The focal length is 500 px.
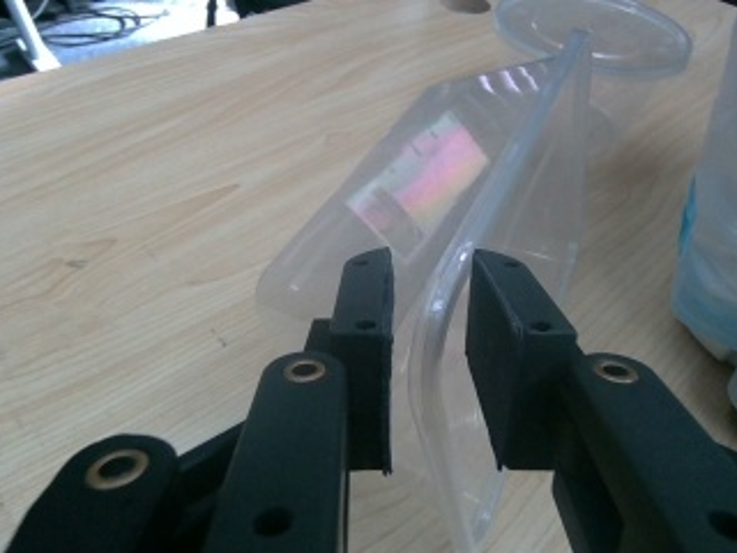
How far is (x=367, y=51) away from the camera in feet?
1.339

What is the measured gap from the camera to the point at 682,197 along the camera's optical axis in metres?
0.300

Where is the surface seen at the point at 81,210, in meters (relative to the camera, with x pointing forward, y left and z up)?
(0.274, 0.154, 0.035)

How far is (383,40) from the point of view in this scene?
42.2cm

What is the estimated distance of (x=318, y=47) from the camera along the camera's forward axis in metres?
0.408

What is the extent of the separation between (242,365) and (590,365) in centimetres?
16.8

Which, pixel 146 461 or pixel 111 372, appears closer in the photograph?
pixel 146 461

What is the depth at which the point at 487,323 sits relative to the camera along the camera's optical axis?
9.3 cm

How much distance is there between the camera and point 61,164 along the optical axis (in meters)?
0.298

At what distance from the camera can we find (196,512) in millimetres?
63

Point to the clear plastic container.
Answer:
(438,183)

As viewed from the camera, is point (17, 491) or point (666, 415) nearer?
point (666, 415)

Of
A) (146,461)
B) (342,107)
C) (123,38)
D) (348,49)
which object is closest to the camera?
(146,461)

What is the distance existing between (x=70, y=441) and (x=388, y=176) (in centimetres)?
20.4

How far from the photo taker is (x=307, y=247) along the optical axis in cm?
26.1

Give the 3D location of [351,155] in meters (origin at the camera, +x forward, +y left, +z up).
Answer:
(0.315, 0.010, 0.076)

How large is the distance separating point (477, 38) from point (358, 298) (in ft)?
1.362

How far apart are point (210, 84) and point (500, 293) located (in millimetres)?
339
